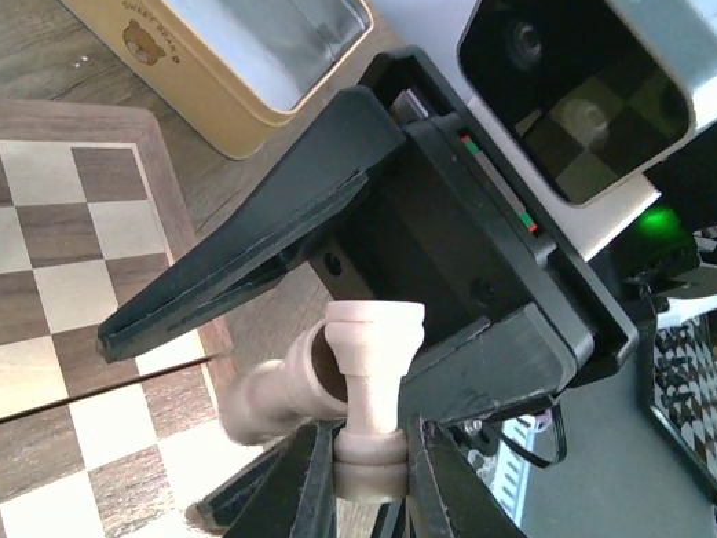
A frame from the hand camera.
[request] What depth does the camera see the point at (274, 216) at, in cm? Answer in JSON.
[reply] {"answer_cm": 11.6}
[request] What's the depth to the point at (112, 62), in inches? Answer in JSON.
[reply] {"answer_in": 12.8}
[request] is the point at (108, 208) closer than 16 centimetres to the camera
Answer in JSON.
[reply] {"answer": false}
